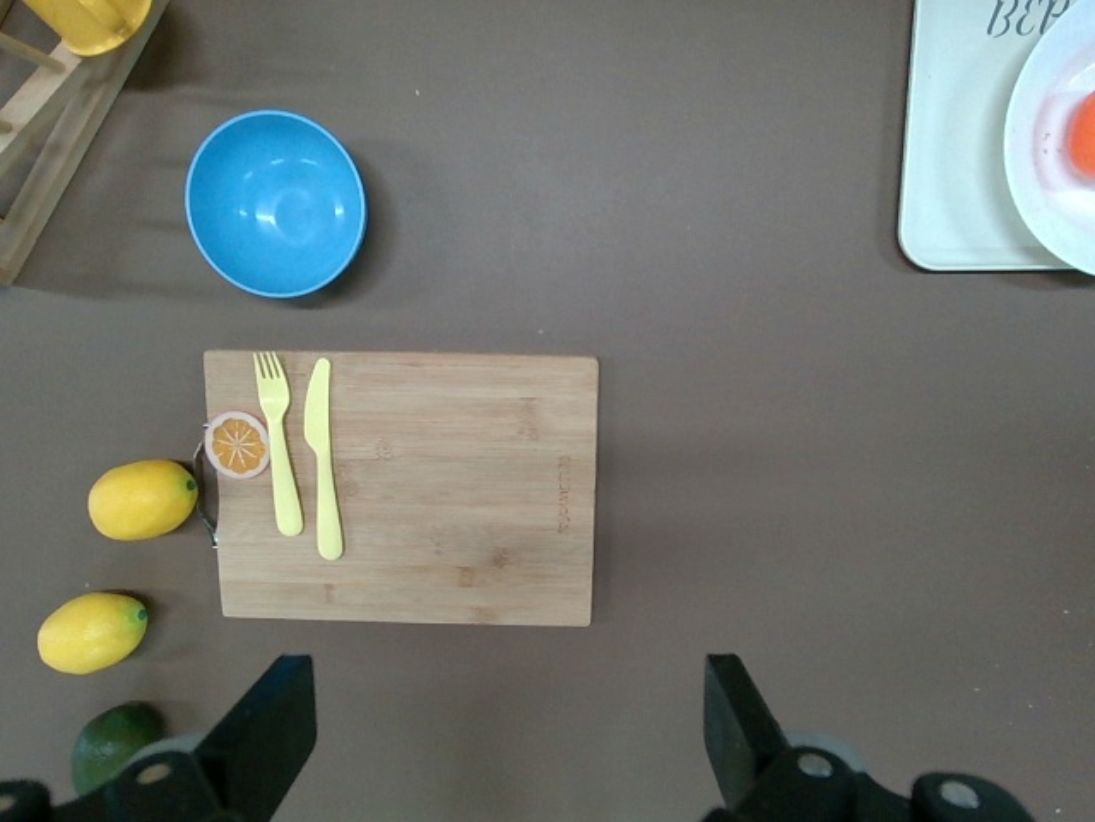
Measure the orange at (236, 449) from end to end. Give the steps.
Actual size ~ 5.7 cm
Endpoints: (236, 411), (236, 478)
Size in the image = 478 - 411 = 67 px
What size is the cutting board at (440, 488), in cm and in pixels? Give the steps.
Actual size ~ 32.2 cm
Endpoints: (217, 483), (594, 492)
Size in the image = sqrt((594 - 217)**2 + (492 - 483)**2) = 377 px
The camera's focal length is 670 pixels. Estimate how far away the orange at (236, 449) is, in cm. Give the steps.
Depth = focal length * actual size / size in the image = 670 * 5.7 / 67 = 57.0 cm
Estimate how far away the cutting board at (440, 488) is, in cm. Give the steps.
Depth = focal length * actual size / size in the image = 670 * 32.2 / 377 = 57.2 cm
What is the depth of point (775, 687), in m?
0.60
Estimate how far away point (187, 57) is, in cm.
52.3
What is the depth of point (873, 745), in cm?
61.3
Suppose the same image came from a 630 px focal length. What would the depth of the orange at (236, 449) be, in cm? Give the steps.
Depth = focal length * actual size / size in the image = 630 * 5.7 / 67 = 53.6 cm
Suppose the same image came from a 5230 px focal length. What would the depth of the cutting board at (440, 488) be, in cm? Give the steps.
Depth = focal length * actual size / size in the image = 5230 * 32.2 / 377 = 446.7 cm
